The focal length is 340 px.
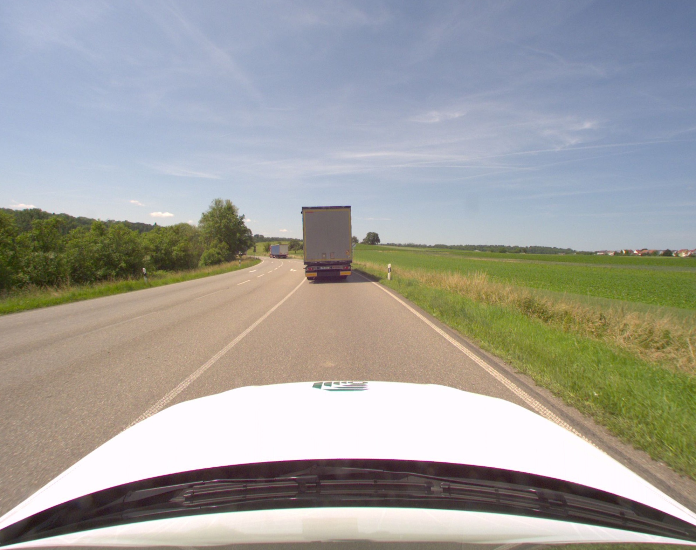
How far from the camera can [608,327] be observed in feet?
20.5

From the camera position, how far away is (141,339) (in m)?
6.20

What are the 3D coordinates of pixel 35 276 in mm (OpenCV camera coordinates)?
(-18014, 104, 18887)

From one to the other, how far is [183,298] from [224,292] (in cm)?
202

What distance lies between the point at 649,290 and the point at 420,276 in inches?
951

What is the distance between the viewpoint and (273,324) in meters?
7.58

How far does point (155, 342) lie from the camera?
6.02 metres

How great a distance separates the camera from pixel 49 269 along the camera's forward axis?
1907 cm

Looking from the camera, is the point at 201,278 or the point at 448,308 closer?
the point at 448,308

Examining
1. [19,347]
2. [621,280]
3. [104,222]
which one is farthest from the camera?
[621,280]

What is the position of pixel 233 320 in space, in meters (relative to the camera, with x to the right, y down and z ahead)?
(-2.76, 1.06, 8.10)

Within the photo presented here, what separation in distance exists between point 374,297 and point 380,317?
3708mm

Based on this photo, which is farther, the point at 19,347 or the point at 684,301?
the point at 684,301

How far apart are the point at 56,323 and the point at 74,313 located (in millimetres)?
1703

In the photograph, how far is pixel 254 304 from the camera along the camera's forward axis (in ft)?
34.8

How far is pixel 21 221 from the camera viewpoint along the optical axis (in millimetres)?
19920

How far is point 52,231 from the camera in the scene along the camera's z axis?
2050 cm

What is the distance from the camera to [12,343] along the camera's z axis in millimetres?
6029

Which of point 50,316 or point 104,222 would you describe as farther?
point 104,222

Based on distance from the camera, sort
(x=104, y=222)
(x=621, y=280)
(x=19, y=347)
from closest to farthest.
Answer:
(x=19, y=347) < (x=104, y=222) < (x=621, y=280)

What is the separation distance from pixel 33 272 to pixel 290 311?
67.8 ft

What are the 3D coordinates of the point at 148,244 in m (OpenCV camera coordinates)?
(-16.81, -2.55, 27.76)

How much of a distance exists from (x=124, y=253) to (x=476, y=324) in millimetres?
27877
